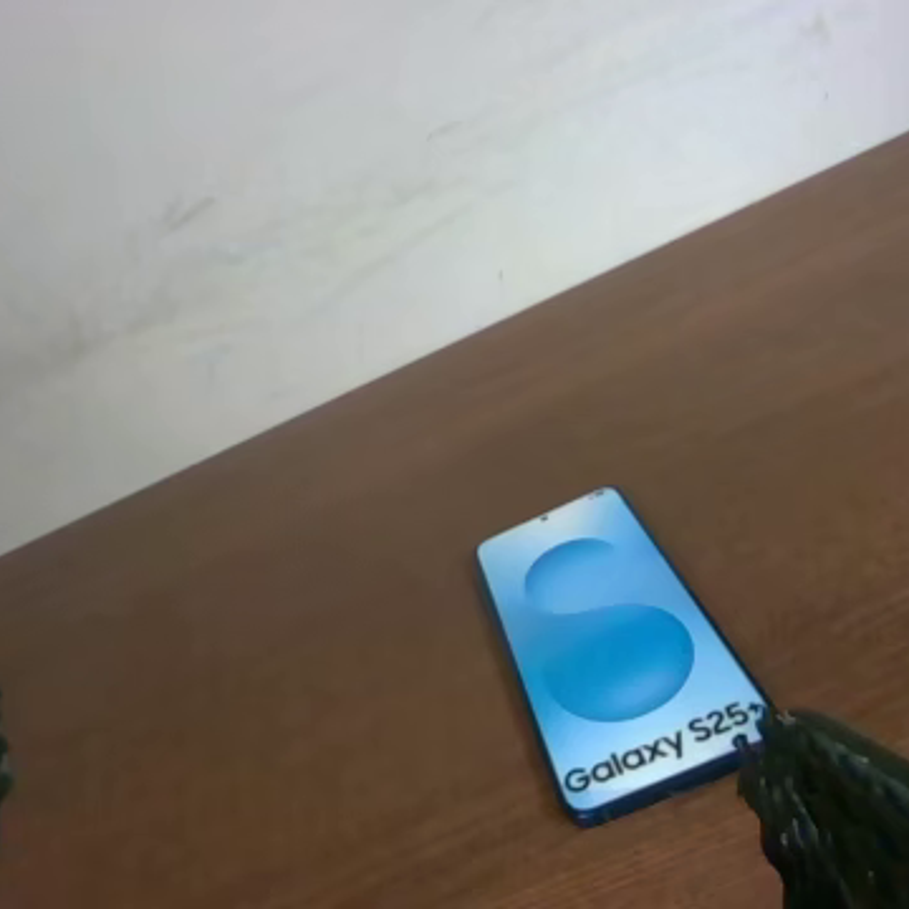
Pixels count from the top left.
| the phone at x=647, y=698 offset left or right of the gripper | right 92 mm |
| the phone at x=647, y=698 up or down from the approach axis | down |
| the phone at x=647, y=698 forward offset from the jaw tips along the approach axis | 155 mm |
